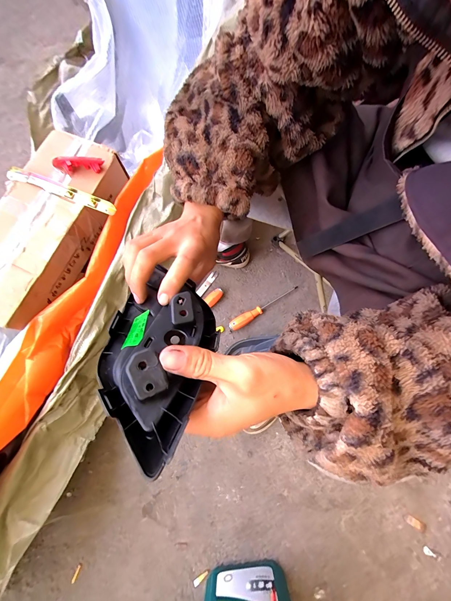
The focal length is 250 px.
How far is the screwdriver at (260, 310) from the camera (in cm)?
77.8
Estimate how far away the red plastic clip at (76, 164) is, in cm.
62.5
